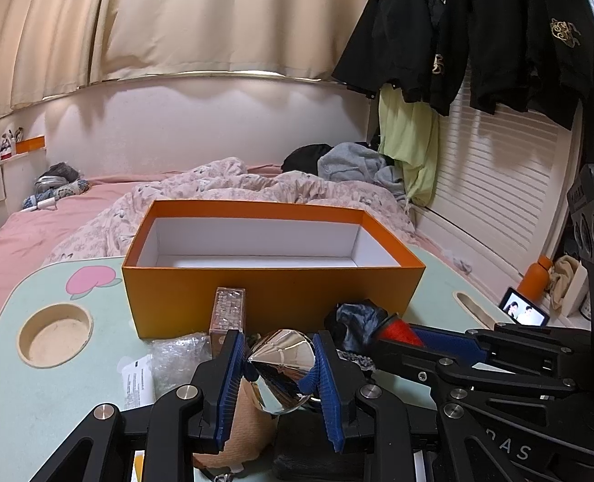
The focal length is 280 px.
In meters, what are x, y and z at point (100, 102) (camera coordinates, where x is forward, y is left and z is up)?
(1.039, 0.976, 0.752)

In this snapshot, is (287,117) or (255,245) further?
(287,117)

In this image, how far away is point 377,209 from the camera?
102.5 cm

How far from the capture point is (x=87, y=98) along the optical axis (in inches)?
39.46

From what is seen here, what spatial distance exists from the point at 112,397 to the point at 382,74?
1.217 metres

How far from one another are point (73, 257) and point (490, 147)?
4.171ft

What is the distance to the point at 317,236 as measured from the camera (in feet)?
1.063

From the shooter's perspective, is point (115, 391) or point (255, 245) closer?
point (115, 391)

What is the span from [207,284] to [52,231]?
3.237 ft

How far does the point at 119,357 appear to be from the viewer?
159 mm

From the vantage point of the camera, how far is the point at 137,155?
123.3 cm

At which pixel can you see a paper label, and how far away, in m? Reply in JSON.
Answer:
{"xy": [138, 385], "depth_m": 0.137}

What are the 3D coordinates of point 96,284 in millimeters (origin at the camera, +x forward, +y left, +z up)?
(222, 198, -39)

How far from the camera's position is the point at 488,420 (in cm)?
6.0

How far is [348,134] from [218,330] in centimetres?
150.1

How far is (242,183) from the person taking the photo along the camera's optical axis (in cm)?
101.5

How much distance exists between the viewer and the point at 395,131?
104.1cm

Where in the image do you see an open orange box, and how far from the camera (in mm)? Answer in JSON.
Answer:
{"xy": [268, 284], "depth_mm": 182}
